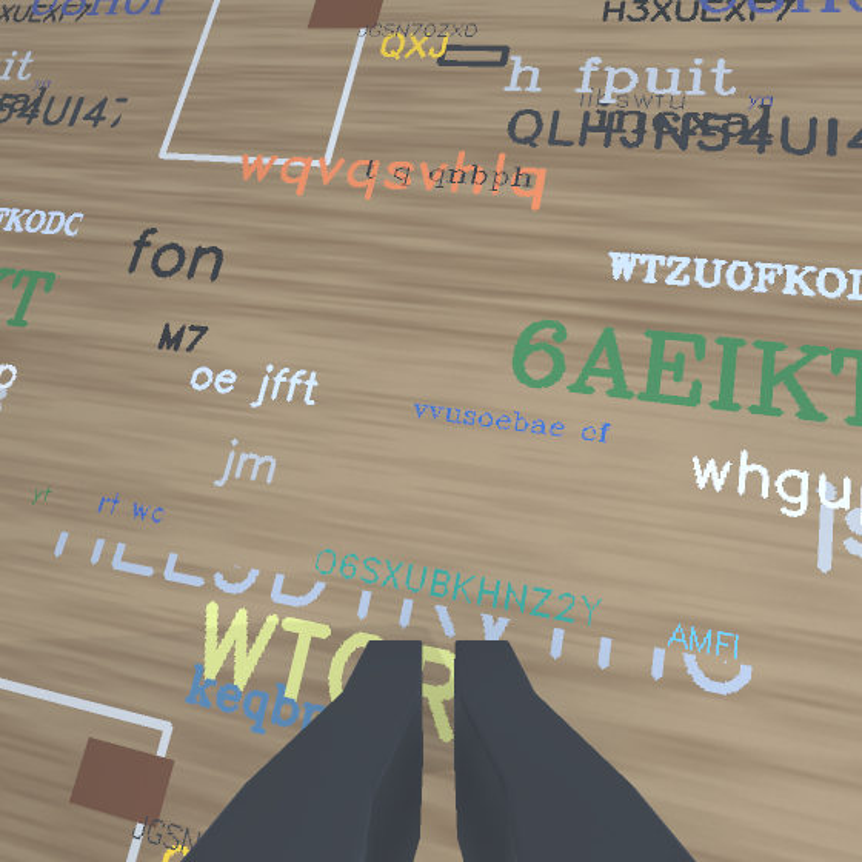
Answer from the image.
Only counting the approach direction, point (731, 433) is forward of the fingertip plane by 1.8 cm.
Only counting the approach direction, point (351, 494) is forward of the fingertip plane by 2.7 cm.
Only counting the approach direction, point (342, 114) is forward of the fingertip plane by 6.7 cm.
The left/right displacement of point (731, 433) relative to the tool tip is 5.8 cm right.
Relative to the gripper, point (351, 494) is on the left.
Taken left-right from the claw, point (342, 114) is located 2.5 cm left.
